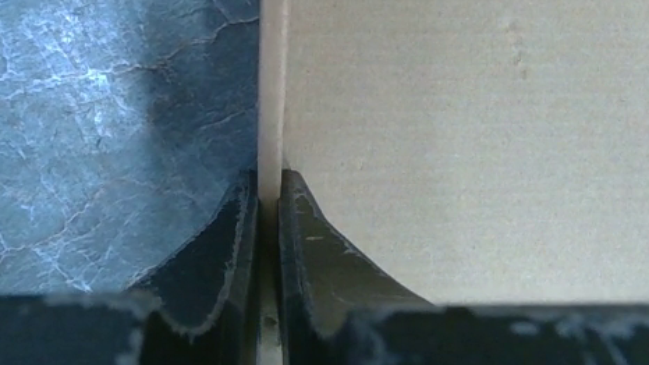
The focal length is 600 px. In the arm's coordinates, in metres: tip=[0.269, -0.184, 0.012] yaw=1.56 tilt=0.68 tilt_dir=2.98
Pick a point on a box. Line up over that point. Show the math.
Box: pixel (560, 18)
Where the gripper would land: (268, 182)
Error right in the picture ~ 0.074 m
Error up in the picture ~ 0.040 m
Picture right, in the arm's axes = (cos(yaw), sin(yaw)) = (cos(1.56), sin(1.56)) = (0.011, 1.000)
Picture up, in the arm's axes = (-sin(yaw), cos(yaw)) = (-1.000, 0.011)
Move = error right * picture right + error up * picture up = 0.074 * (0.011, 1.000) + 0.040 * (-1.000, 0.011) = (-0.039, 0.074) m
Target = tip + move = (0.269, -0.184) + (-0.039, 0.074) = (0.230, -0.110) m
Distance to move = sqrt((-0.039)**2 + 0.074**2) = 0.084 m
Lined up before the move (within 0.02 m)? 0.084 >= 0.02, so no
